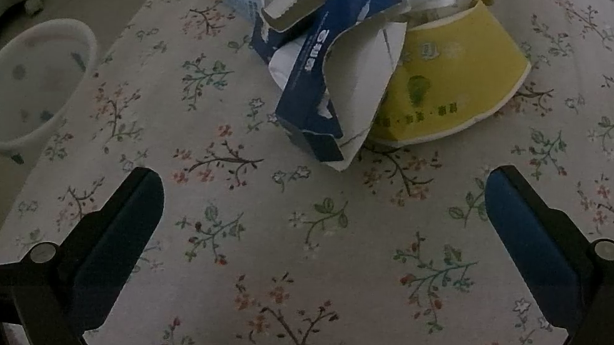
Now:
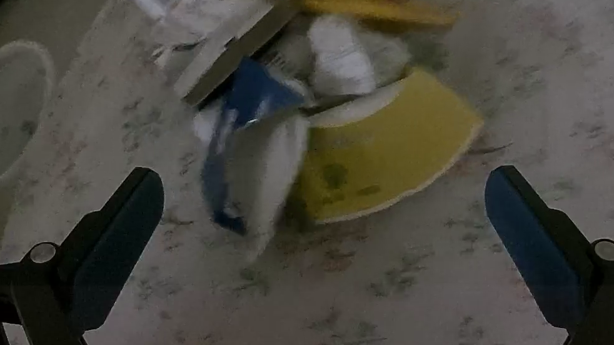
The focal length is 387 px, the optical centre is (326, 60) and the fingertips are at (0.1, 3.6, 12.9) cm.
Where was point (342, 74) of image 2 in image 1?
out of view
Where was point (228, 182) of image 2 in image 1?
[324, 83]
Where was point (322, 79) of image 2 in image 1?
out of view
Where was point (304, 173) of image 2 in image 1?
[391, 87]
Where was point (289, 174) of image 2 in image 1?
[386, 74]
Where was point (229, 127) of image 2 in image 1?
[319, 45]
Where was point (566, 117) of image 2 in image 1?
[596, 73]
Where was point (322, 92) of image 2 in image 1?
[414, 4]
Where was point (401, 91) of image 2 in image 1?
[473, 13]
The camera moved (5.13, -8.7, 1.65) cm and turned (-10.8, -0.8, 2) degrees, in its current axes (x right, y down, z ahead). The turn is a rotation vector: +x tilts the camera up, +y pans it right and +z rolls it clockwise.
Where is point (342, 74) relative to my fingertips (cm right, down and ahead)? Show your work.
Match in image 1: out of view, so can't triangulate
Estimated depth: about 18.3 cm
Right of the camera = (x - centre x) * depth / focal length = (342 - 326) * 18.3 / 387 = 0.8 cm
Down from the camera = (y - centre y) * depth / focal length = (74 - 60) * 18.3 / 387 = 0.7 cm
Offset = (right, down, depth) - fingertips = (0.8, 0.7, 18.3) - (0.1, 3.6, 12.9) = (0.7, -2.9, 5.4) cm
Between the fingers? no
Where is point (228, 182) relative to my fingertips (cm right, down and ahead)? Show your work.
Match in image 1: (324, 83)
Lens distortion: small
Without the rotation = (324, 83) rotated by (10.8, 0.8, -2) degrees = (329, 10)
Shift in y = 10 - 182 = -172 px
Pixels from centre = 10 - 60 = -50 px
Depth = (focal length * move down - pixels from centre * move ahead) / shift = (387 * (-8.7) - (-50) * 1.65) / (-172) = (-3366.9 - (-82.5)) / (-172) = -3284.4 / (-172) = 19.1 cm
Right of the camera: about -5.2 cm
Down from the camera: about 6.4 cm
Offset = (right, down, depth) - fingertips = (-5.2, 6.4, 19.1) - (0.1, 3.6, 12.9) = (-5.3, 2.8, 6.2) cm
Between the fingers? no
